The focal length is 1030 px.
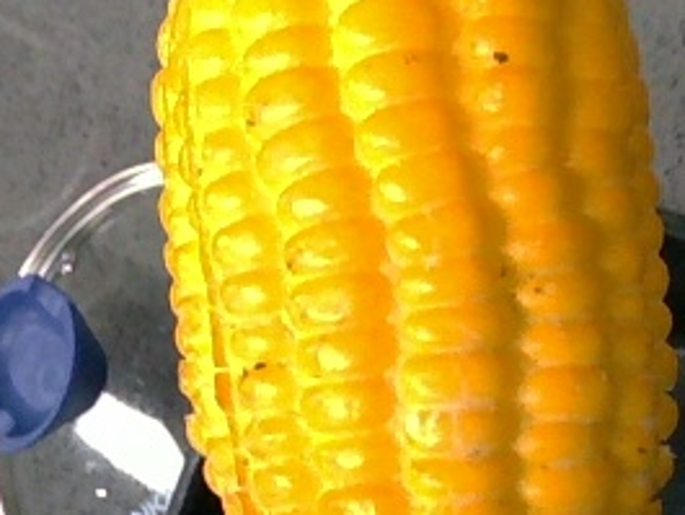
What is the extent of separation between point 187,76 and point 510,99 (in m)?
0.030

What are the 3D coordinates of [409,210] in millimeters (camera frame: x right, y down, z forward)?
(5, -3, 80)

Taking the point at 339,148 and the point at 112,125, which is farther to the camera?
the point at 112,125

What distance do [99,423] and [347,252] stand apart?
0.315 meters

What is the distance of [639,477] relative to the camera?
8.1cm

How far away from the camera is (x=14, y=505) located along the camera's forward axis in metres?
0.395

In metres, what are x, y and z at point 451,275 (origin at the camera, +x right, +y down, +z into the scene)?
(0.008, 0.001, 0.079)

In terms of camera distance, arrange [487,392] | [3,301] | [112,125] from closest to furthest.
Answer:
[487,392]
[3,301]
[112,125]

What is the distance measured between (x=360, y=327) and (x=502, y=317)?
0.036 ft

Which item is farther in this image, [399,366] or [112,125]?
[112,125]

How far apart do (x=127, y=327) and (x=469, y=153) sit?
31.6 cm

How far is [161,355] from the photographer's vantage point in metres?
0.366

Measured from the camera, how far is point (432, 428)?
0.254ft

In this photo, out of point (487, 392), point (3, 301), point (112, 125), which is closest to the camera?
point (487, 392)

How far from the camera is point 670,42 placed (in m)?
0.286

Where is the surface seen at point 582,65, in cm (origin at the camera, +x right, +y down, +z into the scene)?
(1.9, -1.5, 8.5)

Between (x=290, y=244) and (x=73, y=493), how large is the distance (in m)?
0.320

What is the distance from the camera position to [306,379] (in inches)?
3.24

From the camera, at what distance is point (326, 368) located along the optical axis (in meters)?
0.081

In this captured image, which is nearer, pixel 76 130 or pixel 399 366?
pixel 399 366

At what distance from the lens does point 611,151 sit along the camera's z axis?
0.277ft

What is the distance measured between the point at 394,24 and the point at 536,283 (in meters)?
0.023

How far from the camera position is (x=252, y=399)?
3.38 inches
